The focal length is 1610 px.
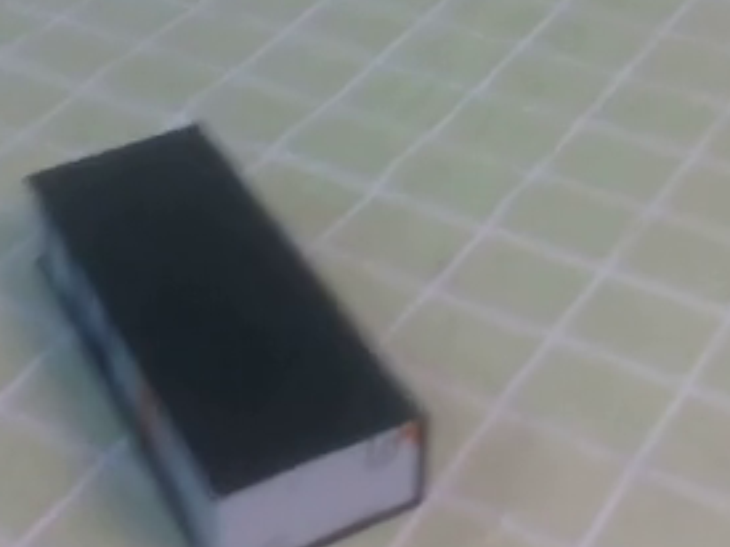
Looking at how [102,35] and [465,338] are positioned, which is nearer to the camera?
[465,338]

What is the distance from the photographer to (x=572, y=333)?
557 mm

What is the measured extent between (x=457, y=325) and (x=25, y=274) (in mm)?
156

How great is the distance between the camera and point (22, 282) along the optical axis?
57.5 cm

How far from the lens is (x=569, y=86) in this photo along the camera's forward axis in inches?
26.85

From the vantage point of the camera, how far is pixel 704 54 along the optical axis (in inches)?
27.67

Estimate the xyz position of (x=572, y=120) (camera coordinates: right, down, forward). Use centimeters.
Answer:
(8.6, -6.3, 66.2)

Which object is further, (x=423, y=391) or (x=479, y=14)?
(x=479, y=14)

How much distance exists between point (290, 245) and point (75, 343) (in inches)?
3.24

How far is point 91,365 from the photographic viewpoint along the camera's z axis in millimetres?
540

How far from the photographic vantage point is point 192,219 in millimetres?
544

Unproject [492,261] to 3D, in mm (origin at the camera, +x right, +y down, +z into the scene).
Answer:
(47, -4, 589)

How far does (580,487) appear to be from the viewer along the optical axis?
1.641ft

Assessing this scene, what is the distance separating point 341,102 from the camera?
0.66 m

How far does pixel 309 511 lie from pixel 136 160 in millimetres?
162

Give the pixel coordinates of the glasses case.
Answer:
[221, 341]

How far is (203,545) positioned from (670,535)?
0.14m

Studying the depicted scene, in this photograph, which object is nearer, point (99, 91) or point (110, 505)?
point (110, 505)
